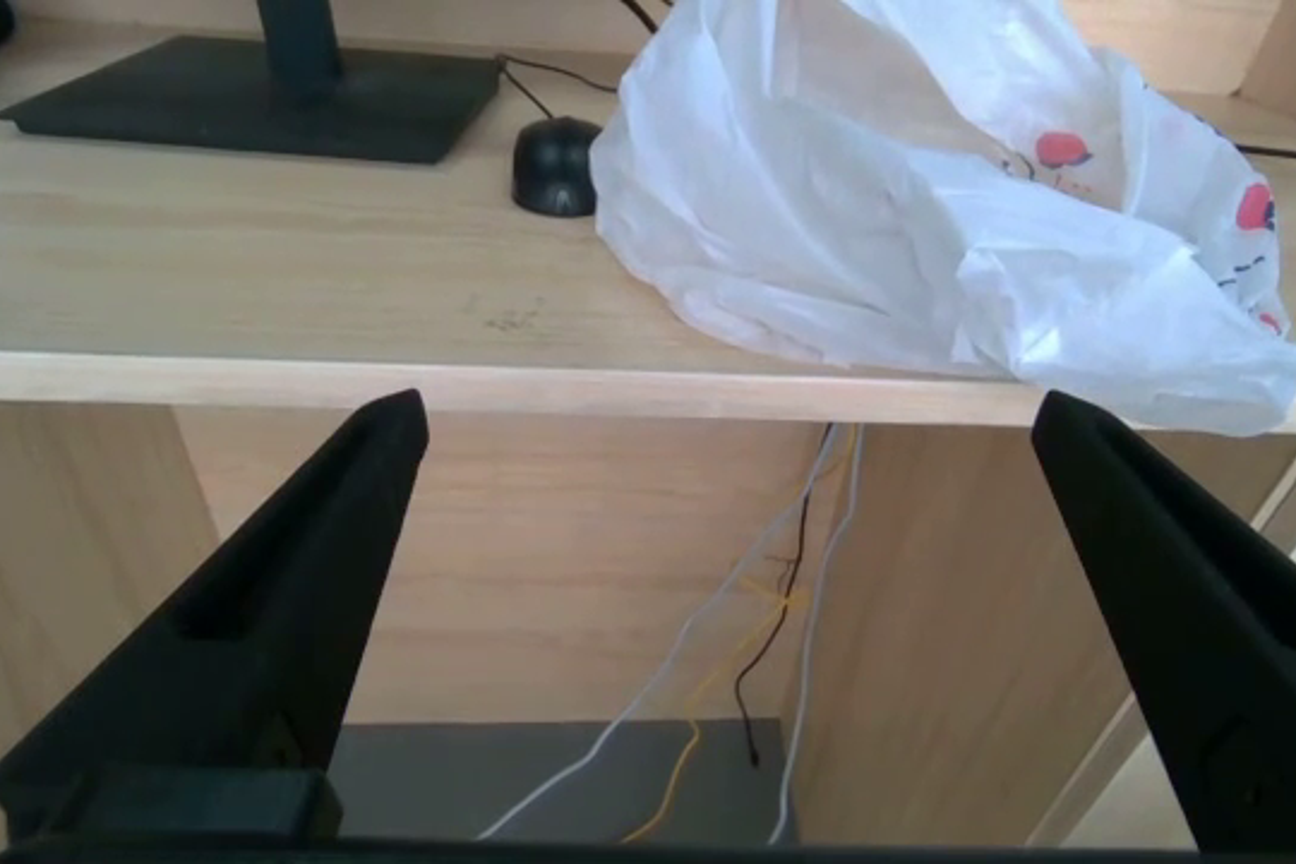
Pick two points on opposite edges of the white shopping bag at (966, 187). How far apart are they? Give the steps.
True span: about 28.2 cm
Endpoints: (611, 121), (1279, 246)
Span in the image = sqrt((1279 - 611)^2 + (246 - 121)^2) = 680 px
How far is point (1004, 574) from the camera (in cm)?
52.7
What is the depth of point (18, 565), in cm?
59.6
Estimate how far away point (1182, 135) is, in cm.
34.7
